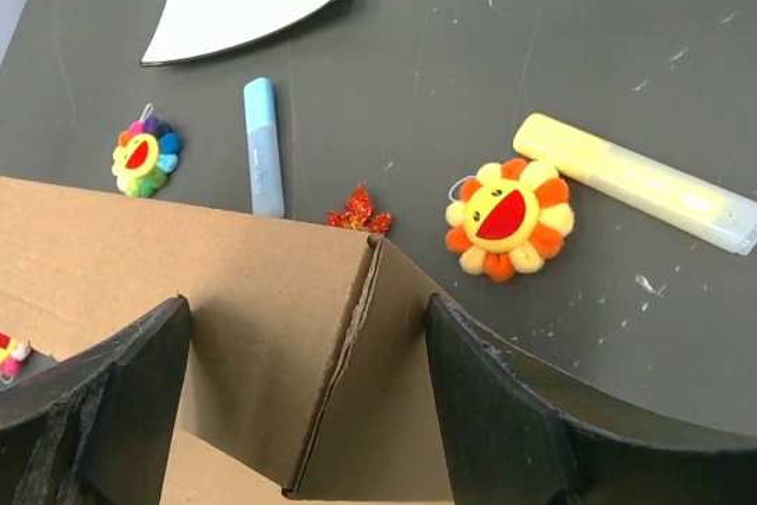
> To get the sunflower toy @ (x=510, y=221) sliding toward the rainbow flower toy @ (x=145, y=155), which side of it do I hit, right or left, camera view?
Right
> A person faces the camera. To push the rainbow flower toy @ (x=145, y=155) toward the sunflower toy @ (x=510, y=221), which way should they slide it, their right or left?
Left
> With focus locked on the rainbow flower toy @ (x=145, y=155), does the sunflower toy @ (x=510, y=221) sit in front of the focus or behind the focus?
In front of the focus
